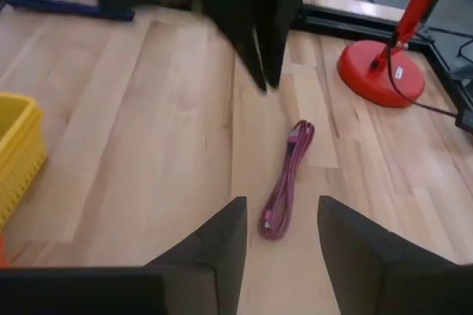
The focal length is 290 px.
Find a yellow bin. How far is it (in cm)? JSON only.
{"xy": [12, 143], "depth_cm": 22.0}
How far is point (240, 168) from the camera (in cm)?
32.8
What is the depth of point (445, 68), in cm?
52.6
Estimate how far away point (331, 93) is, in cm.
44.4
